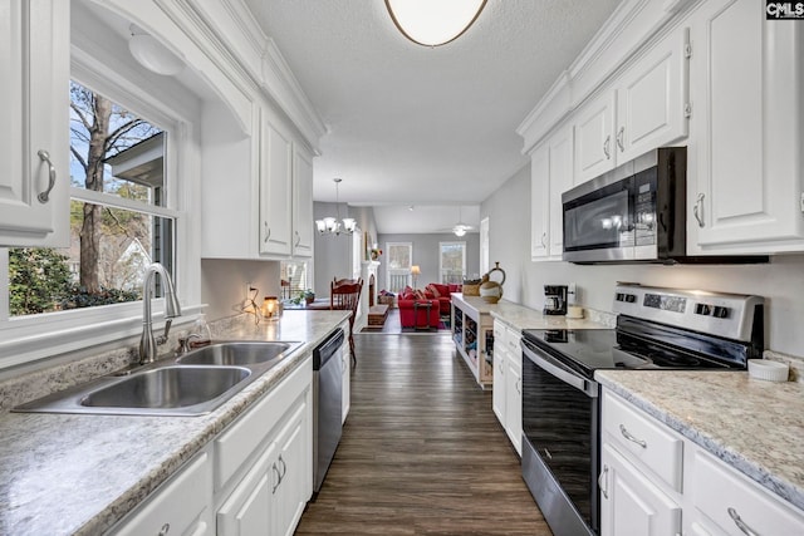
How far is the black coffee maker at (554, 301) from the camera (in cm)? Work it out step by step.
Edge pixels: (555, 284), (555, 315)
True size ≈ 24.8 cm
Size in the image = 315 - 284 = 31 px
Focal length ≈ 380 px
Distance from the camera = focal length * true size / size in the image = 380 * 24.8 / 31 = 304.0 cm
